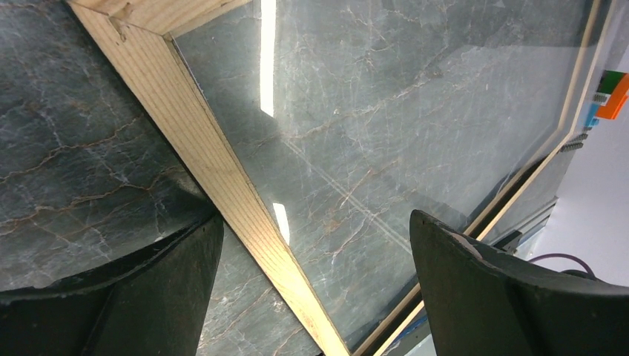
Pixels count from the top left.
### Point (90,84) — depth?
10.1 centimeters.

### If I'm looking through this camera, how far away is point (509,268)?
8.2 centimeters.

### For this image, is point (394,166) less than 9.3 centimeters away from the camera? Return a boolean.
False

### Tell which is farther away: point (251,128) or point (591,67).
Point (591,67).

